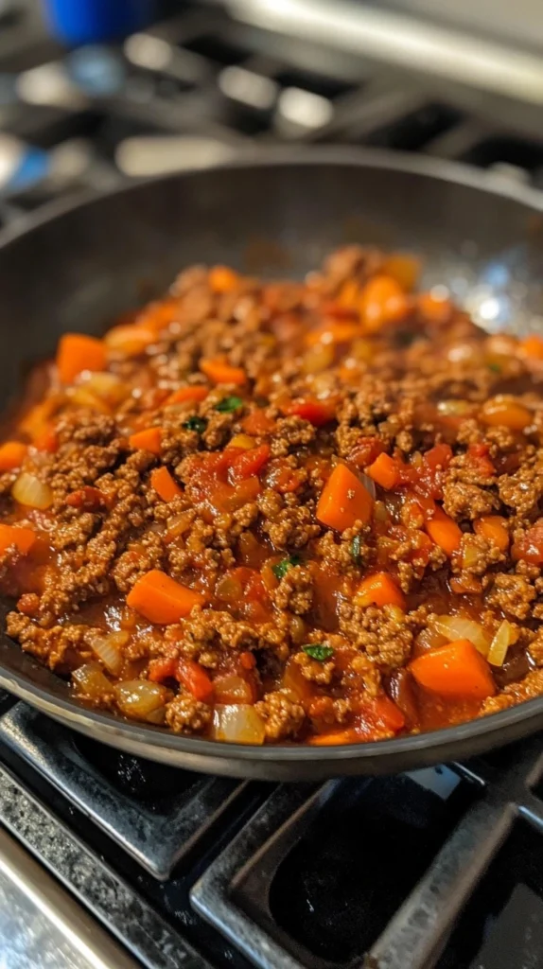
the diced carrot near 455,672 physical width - 16 millimeters
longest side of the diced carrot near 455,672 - 23 millimeters
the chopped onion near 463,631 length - 17 millimeters
